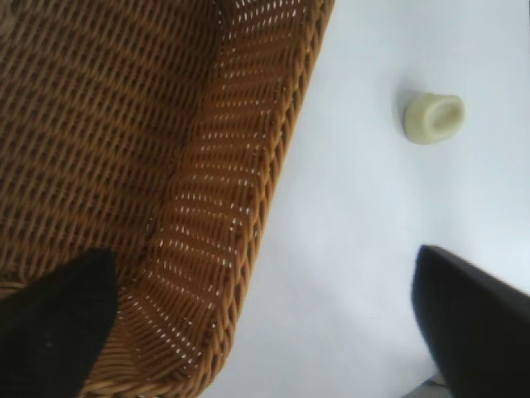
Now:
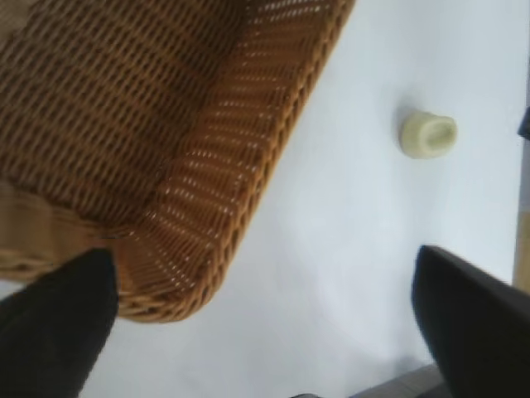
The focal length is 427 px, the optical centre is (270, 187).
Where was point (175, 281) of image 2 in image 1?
[180, 353]
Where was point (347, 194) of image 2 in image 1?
[358, 198]
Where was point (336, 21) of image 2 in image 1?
[316, 25]
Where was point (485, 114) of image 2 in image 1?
[493, 82]
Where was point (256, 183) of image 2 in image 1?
[252, 227]
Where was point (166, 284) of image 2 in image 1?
[172, 359]
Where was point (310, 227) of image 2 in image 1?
[323, 242]
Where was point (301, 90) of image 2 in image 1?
[287, 112]
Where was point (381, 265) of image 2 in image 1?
[405, 265]
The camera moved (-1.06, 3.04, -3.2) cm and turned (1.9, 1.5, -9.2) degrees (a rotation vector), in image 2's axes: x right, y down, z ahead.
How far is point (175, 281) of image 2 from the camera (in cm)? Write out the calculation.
In image 1: (180, 353)
Lens distortion: small
Without the rotation = (180, 353) rotated by (-1.9, -1.5, 9.2) degrees = (140, 353)
Shift in y = 353 - 281 = 72 px
Pixels from centre = 353 - 187 = 166 px
Depth = (focal length * move down - pixels from centre * move ahead) / shift = (427 * 3.04 - 166 * (-3.2)) / 72 = (1298.08 - (-531.2)) / 72 = 1829.28 / 72 = 25.4 cm
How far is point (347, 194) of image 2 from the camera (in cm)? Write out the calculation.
In image 1: (358, 198)
Lens distortion: small
Without the rotation = (358, 198) rotated by (-1.9, -1.5, 9.2) degrees = (343, 225)
Shift in y = 225 - 194 = 31 px
Pixels from centre = 225 - 187 = 38 px
Depth = (focal length * move down - pixels from centre * move ahead) / shift = (427 * 3.04 - 38 * (-3.2)) / 31 = (1298.08 - (-121.6)) / 31 = 1419.68 / 31 = 45.8 cm
